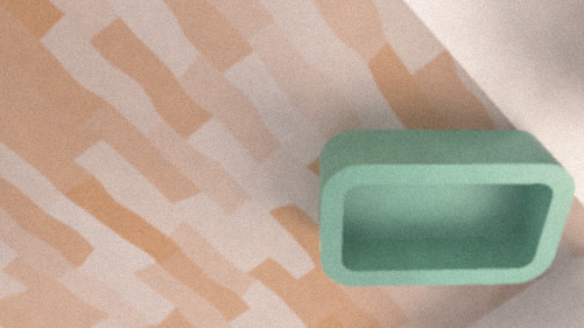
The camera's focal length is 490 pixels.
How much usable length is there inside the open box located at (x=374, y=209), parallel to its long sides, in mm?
About 64 mm.

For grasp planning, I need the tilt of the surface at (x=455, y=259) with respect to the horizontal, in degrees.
About 90°.

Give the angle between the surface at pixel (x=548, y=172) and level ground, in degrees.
About 0°.

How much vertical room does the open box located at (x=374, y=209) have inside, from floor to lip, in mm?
About 17 mm.

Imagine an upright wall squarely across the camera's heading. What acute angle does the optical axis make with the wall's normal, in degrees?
About 62°.

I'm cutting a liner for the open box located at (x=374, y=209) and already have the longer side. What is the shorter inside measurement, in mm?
About 33 mm.

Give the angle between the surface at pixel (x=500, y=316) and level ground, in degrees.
About 90°.

